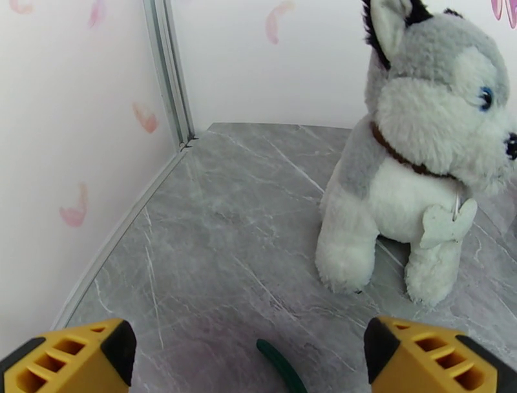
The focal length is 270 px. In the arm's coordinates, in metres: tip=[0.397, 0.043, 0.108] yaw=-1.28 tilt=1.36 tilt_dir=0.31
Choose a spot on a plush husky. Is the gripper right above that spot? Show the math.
Plush husky: at (413, 161)
Where the gripper would land: (265, 386)
Error right in the picture ≈ 0.095 m
Error up in the picture ≈ 0.079 m
Picture right, in the arm's axes = (cos(yaw), sin(yaw)) = (cos(-1.28), sin(-1.28)) = (0.287, -0.958)
Picture up, in the arm's axes = (-sin(yaw), cos(yaw)) = (0.958, 0.287)
Move = error right × picture right + error up × picture up = 0.095 × (0.287, -0.958) + 0.079 × (0.958, 0.287) = (0.103, -0.068) m
Target = tip + move = (0.397, 0.043) + (0.103, -0.068) = (0.500, -0.025) m
Length of the move = √(0.103² + (-0.068)²) = 0.123 m
Lined up (within 0.02 m)? 0.123 ≥ 0.02, so no
